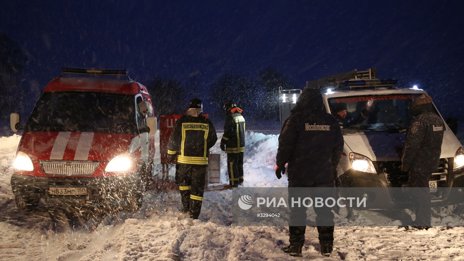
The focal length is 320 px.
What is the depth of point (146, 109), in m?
6.410
